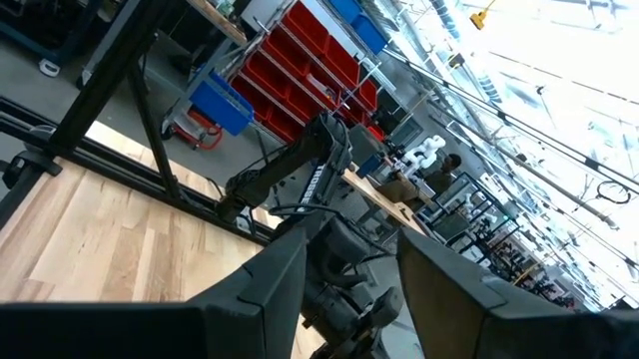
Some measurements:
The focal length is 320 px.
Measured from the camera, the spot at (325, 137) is 58.9 cm away.
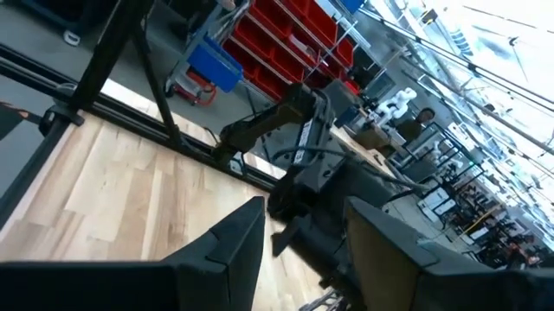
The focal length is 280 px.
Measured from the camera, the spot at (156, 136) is 70.5 cm away.
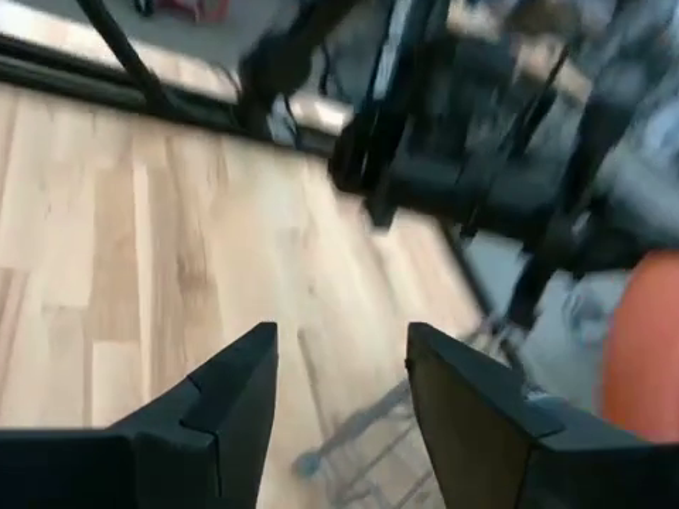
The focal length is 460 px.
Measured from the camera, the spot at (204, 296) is 49.9 cm away.
